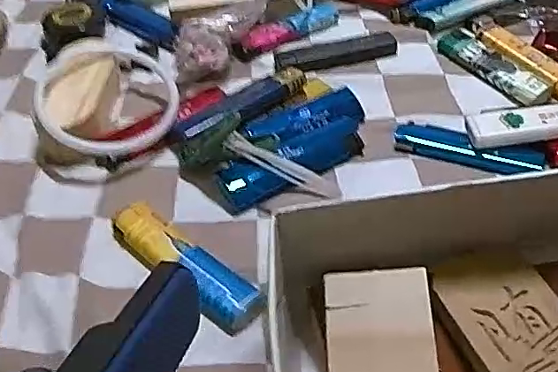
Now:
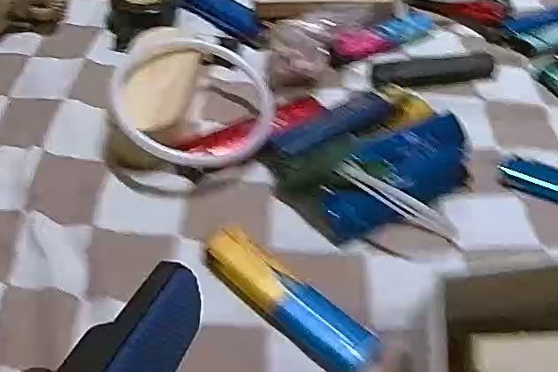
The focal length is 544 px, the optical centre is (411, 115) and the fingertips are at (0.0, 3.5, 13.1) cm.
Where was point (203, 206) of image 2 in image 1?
[117, 190]
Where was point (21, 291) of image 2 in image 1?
out of view
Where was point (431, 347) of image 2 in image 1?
[270, 284]
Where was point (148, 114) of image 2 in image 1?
[67, 114]
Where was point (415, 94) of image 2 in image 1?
[313, 75]
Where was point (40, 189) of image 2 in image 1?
out of view
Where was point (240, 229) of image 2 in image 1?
[145, 205]
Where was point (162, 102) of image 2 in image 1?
[80, 103]
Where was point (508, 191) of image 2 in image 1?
[400, 154]
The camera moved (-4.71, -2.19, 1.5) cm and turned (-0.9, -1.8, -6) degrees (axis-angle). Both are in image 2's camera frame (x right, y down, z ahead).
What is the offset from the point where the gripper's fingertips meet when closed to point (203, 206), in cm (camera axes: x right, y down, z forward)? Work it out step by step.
Match in image 1: (117, 190)
Lens distortion: too large to triangulate
Depth ~ 22.7 cm
Right of the camera ~ -9.2 cm
Down from the camera ~ 4.0 cm
Offset = (right, down, depth) - fingertips = (-9.2, 4.0, 22.7) - (0.0, 3.5, 13.1) = (-9.2, 0.5, 9.6) cm
Between the fingers? no
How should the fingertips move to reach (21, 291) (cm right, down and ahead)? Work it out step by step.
Match in image 1: out of view, so can't triangulate
Depth ~ 16.7 cm
Right of the camera ~ -15.5 cm
Down from the camera ~ 7.0 cm
Offset = (right, down, depth) - fingertips = (-15.5, 7.0, 16.7) - (0.0, 3.5, 13.1) = (-15.5, 3.5, 3.6) cm
Between the fingers? no
